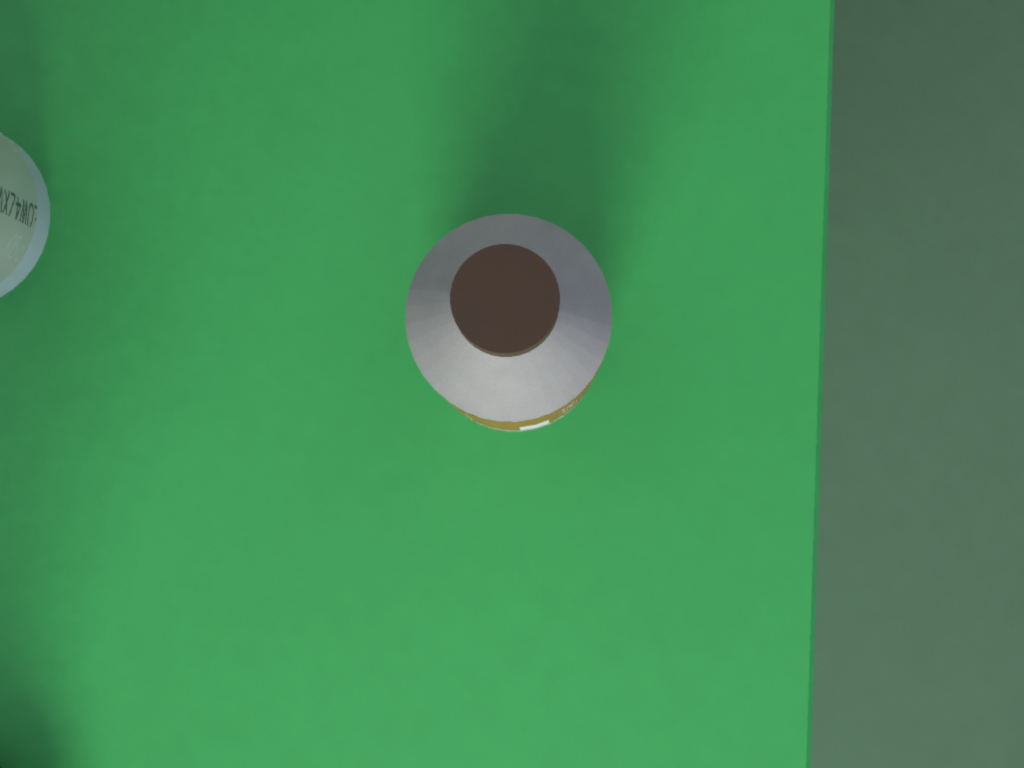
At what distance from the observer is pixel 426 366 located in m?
0.459

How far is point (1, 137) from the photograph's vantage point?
21.50 inches

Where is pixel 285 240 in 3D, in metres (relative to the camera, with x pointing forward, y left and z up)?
(0.570, 0.084, 0.053)

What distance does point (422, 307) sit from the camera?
0.455 m

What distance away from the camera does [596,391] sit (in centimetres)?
56.4

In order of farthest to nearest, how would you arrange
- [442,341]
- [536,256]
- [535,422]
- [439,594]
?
[439,594]
[535,422]
[442,341]
[536,256]

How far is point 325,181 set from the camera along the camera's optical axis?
57.2 centimetres

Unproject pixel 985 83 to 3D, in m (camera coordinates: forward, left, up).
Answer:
(1.185, -0.365, 0.232)

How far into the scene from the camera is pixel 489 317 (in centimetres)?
41.8

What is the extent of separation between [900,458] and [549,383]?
30.43 inches

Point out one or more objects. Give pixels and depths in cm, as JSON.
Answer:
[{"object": "bottle", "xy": [509, 320], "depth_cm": 41.8}]

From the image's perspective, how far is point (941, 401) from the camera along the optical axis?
1.170 m

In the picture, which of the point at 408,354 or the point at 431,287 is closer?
the point at 431,287

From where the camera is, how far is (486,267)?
0.419 meters

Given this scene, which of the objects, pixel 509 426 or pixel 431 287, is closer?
pixel 431 287

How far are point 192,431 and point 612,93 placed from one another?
7.86 inches

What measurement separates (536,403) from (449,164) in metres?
0.147
